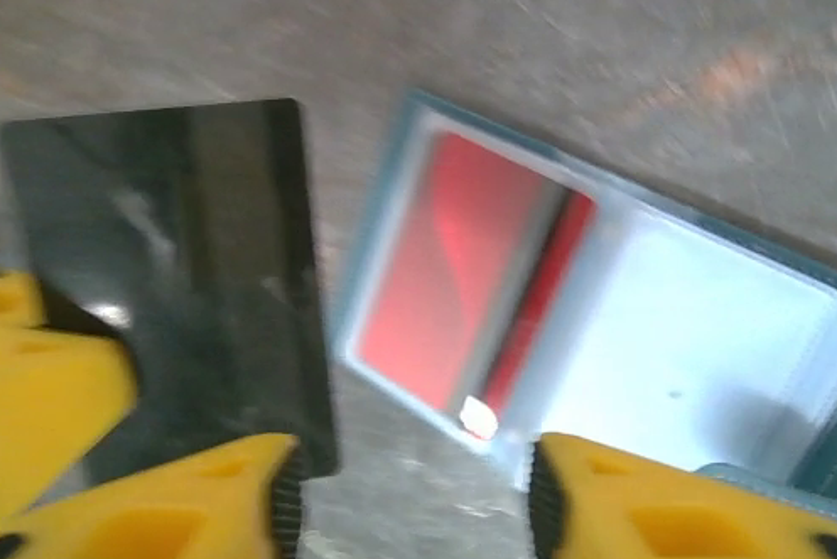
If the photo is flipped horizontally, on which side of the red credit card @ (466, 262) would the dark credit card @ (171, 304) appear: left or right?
right

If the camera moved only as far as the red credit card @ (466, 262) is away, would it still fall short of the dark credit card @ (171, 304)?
no

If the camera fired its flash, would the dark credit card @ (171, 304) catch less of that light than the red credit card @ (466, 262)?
no

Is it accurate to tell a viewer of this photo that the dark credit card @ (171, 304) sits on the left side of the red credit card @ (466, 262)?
yes

